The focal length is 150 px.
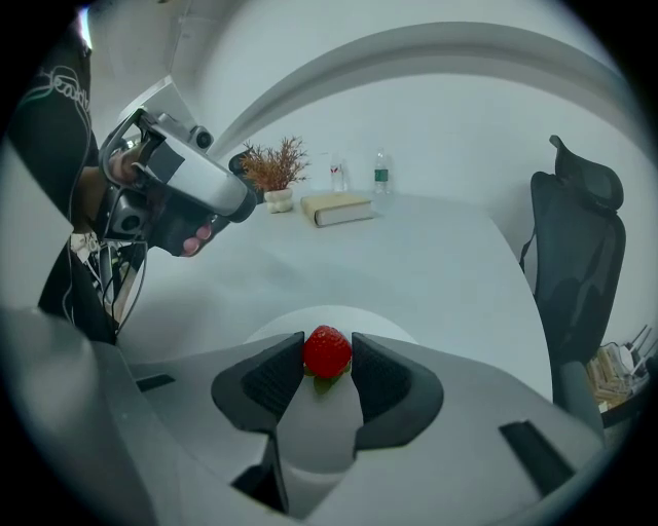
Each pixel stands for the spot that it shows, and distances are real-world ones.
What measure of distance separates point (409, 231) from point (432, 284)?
169 mm

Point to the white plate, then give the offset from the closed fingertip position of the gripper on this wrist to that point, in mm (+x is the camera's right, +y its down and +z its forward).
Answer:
[386, 325], offset (54, 0, 11)

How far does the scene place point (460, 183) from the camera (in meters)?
0.499

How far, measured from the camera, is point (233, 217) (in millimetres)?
91

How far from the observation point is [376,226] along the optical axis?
34.2 centimetres

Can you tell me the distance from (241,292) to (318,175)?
975 millimetres

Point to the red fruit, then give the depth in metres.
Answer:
(327, 353), 0.100 metres

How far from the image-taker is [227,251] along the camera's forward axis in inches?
12.29

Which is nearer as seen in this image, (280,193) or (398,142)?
(280,193)

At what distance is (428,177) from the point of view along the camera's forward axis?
0.577 metres

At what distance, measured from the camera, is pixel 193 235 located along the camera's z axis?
104 mm

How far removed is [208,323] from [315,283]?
140 millimetres

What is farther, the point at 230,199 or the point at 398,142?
the point at 398,142

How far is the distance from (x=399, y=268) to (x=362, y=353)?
0.468 ft

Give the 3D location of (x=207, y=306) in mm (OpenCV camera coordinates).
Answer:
(-160, 61, 172)

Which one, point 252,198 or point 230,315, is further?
point 230,315

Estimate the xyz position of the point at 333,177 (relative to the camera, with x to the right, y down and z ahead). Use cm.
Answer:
(3.2, -47.5, 82.3)

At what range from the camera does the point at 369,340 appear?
0.090 m

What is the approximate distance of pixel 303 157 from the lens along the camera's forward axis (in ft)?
3.134
